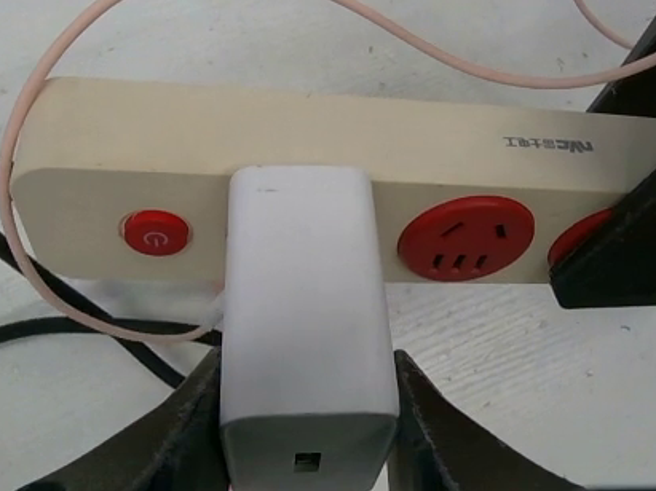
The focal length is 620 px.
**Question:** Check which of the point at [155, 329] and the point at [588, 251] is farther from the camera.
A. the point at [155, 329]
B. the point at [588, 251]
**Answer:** A.

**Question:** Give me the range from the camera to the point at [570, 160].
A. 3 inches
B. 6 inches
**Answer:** B.

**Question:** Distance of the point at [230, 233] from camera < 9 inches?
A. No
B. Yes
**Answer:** B.

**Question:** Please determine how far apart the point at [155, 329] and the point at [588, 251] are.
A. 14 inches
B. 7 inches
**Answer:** B.

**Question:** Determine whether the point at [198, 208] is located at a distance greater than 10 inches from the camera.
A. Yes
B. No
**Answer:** B.

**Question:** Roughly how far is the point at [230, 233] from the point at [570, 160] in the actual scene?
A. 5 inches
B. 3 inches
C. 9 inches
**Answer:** B.

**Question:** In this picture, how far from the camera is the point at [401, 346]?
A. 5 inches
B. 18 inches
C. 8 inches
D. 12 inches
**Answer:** D.

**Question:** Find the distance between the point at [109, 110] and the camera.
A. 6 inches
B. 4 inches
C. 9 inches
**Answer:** A.

